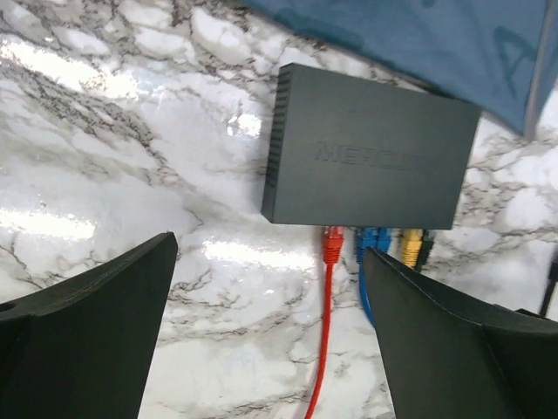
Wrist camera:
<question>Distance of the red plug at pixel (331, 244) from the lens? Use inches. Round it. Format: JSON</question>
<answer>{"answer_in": 10}</answer>
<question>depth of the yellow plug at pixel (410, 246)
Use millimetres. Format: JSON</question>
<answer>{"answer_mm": 277}</answer>
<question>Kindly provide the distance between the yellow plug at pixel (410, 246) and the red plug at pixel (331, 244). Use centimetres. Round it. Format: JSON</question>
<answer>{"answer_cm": 7}</answer>
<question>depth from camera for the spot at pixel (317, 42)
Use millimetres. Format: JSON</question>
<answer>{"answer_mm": 227}</answer>
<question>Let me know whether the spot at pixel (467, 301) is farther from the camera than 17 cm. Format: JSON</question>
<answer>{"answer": false}</answer>
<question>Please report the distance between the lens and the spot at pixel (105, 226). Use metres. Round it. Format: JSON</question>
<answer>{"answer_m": 0.21}</answer>
